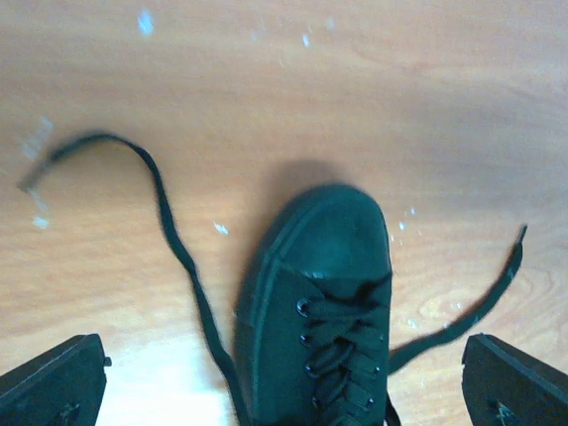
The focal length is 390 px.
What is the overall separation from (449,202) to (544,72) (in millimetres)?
181

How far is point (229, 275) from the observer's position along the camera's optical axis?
0.743 feet

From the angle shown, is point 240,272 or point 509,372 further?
point 240,272

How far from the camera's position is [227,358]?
222 mm

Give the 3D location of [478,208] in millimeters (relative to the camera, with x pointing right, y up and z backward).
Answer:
(159, 4, -317)

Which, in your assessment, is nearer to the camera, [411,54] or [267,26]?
[267,26]

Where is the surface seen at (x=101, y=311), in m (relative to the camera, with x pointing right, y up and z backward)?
(-0.094, -0.051, -0.197)

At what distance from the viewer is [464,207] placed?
31.0cm

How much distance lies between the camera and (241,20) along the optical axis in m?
0.240

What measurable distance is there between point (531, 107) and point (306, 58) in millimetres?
233

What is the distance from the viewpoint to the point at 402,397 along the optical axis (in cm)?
27.4

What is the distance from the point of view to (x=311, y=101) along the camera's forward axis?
0.845ft

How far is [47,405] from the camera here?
0.073m

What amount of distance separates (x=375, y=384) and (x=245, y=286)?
89 millimetres

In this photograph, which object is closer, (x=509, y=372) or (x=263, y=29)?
(x=509, y=372)

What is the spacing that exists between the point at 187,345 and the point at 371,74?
8.61 inches

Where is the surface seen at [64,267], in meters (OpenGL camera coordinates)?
(-0.110, -0.028, -0.192)

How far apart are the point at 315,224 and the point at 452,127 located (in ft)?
0.561

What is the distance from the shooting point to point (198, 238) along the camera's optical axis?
22.1cm

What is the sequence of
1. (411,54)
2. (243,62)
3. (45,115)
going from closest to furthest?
1. (45,115)
2. (243,62)
3. (411,54)

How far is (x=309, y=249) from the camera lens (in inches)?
8.21

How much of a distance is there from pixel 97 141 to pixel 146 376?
0.128m

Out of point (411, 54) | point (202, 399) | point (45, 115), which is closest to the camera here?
point (45, 115)
